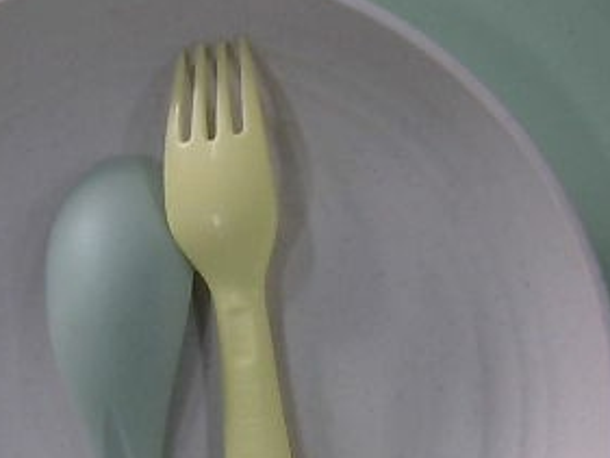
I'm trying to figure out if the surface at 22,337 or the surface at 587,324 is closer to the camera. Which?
The surface at 587,324

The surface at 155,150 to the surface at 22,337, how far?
Roughly 2.2 in

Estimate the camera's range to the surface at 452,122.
Roughly 8.6 in

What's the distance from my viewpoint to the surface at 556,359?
Roughly 8.4 in

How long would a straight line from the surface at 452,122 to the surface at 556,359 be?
Roughly 2.1 in

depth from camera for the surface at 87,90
Roughly 9.2 in

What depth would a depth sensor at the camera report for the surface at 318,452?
Roughly 9.1 in

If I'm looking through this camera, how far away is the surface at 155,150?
Roughly 9.4 in

